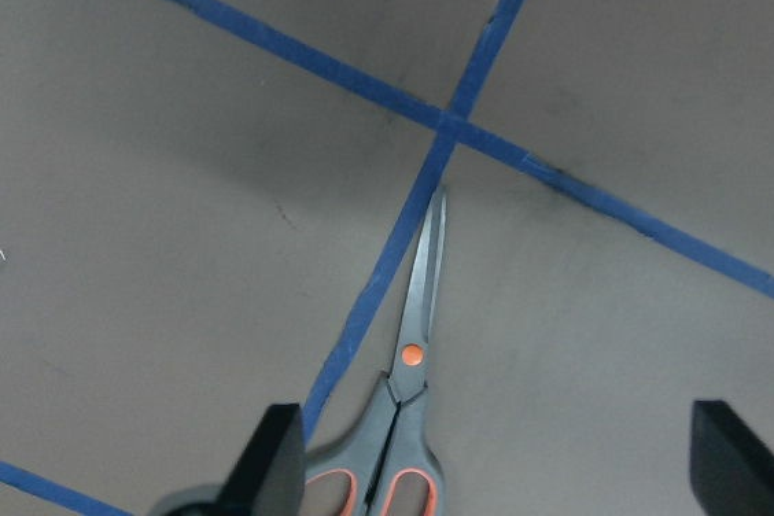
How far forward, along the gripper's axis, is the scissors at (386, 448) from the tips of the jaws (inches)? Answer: Roughly 5.4 in.
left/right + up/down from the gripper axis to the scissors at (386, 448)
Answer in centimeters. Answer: 4.0 cm left, then 8.2 cm down.
